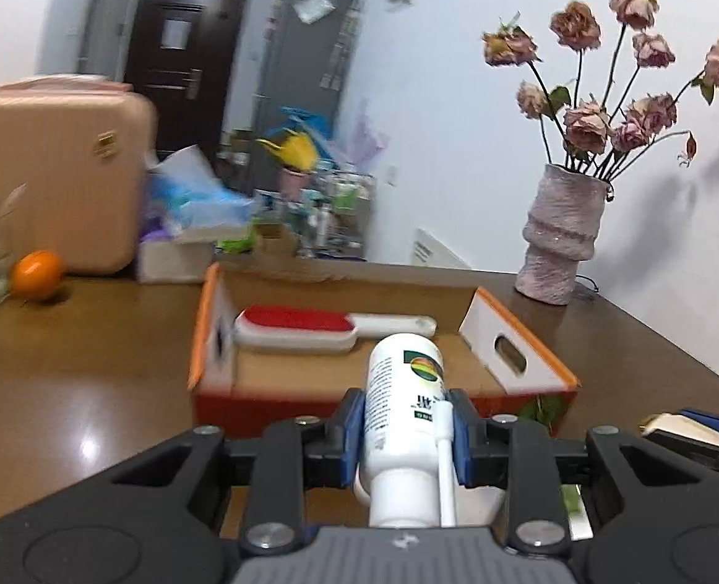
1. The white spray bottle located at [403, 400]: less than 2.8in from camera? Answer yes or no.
No.
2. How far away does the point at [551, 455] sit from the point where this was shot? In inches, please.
Approx. 3.3in.
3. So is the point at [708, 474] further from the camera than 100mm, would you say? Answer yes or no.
No.
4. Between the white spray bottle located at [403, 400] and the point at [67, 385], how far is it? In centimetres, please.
Approx. 36.5cm.
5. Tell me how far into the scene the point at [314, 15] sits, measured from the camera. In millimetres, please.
Approx. 2699mm.
